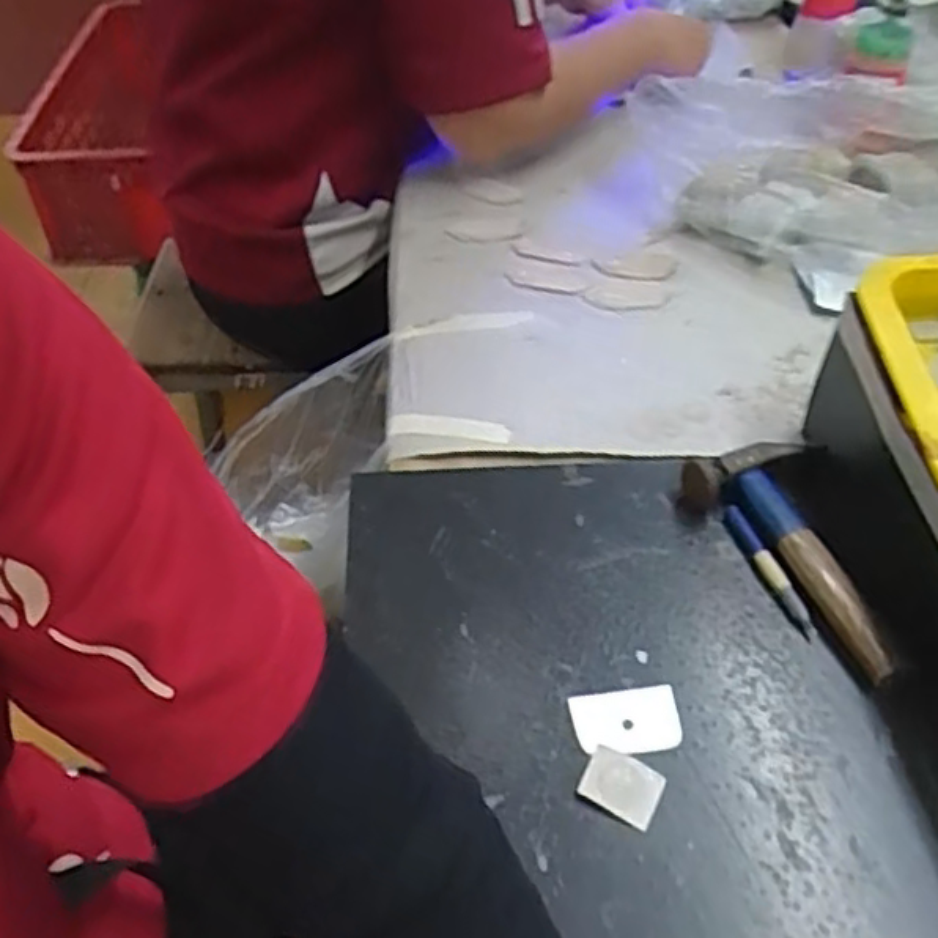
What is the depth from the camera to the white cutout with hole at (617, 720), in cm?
46.9
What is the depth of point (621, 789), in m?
0.44
